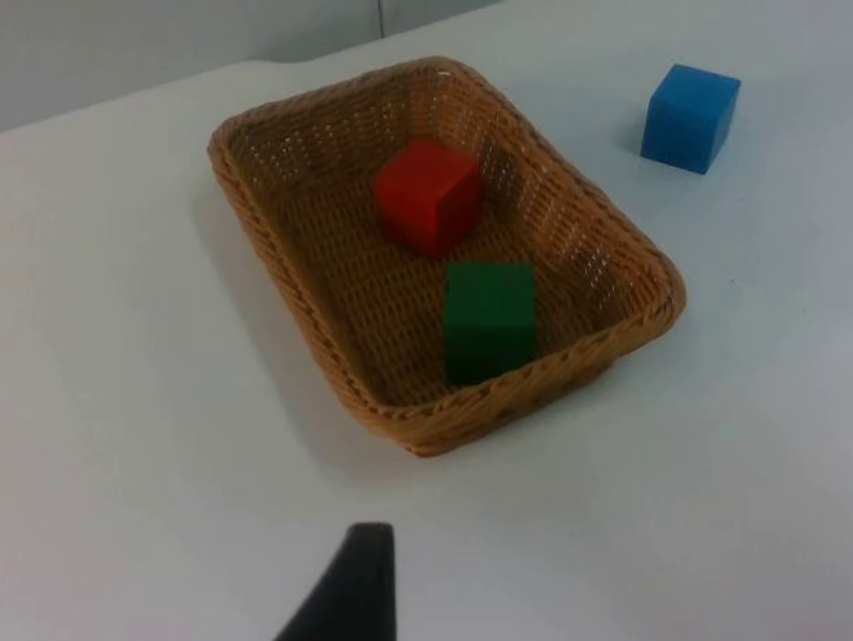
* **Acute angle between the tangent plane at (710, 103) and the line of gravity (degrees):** 88 degrees
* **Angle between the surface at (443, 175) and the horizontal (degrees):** 1 degree
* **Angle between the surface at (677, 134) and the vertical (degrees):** 1 degree
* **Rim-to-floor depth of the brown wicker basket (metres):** 0.056 m
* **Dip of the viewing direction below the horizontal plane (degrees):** 48 degrees
